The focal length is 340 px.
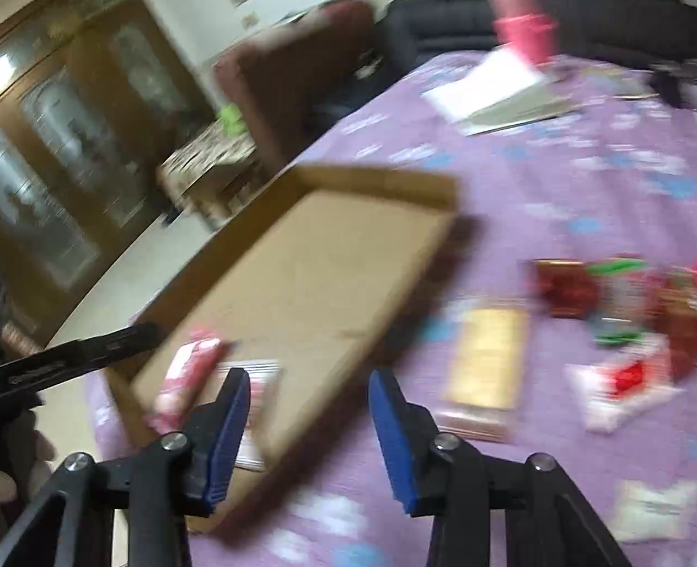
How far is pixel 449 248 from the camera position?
0.833ft

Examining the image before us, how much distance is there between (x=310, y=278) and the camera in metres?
0.281

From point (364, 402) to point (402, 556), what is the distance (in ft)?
0.314

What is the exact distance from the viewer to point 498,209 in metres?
0.262

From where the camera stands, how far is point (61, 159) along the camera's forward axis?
1.916 metres

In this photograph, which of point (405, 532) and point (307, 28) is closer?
point (405, 532)

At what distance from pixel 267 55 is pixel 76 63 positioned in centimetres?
224.5

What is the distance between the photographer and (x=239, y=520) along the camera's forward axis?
163mm

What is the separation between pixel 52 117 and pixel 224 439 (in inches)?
126.03

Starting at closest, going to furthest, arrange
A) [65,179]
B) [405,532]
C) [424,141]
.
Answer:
[405,532], [424,141], [65,179]

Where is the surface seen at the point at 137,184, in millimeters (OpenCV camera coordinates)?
(-1880, -915, 2549)

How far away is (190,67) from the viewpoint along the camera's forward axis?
2528 millimetres

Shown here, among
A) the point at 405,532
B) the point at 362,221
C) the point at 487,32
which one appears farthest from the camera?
the point at 487,32

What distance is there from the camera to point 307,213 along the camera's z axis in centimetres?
34.9

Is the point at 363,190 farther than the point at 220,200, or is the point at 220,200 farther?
the point at 220,200

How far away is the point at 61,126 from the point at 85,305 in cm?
157.5

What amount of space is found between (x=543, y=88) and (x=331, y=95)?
4.010 ft

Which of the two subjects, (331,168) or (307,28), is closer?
(331,168)

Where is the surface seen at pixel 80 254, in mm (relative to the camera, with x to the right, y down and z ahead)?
(-2303, -270, 2268)

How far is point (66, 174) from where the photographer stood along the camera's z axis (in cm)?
199.3

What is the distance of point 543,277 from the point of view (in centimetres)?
18.2

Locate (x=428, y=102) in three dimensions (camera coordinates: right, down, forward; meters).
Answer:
(0.124, -0.263, 0.440)

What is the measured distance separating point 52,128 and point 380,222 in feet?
10.087
